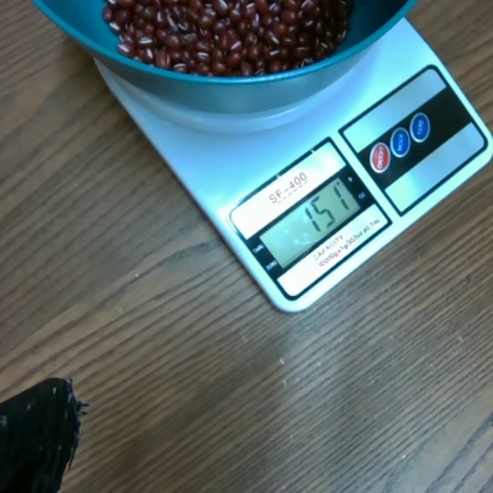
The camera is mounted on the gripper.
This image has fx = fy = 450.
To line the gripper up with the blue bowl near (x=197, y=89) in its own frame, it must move 2.1 inches up.
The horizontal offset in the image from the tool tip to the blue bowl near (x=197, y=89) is 1.3 inches left.
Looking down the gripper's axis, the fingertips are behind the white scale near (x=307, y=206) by 5.6 inches.
